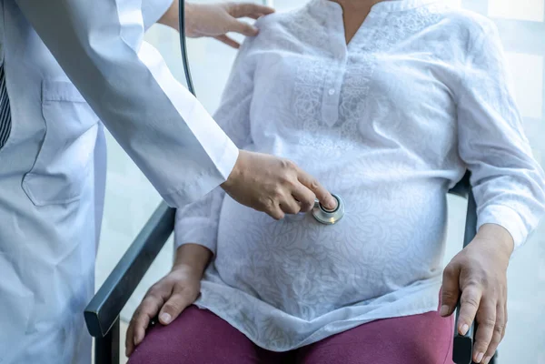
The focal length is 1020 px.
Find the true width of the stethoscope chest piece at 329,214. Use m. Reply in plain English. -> Best guess: 0.05m.
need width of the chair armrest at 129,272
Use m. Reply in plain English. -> I'd estimate 0.04m.
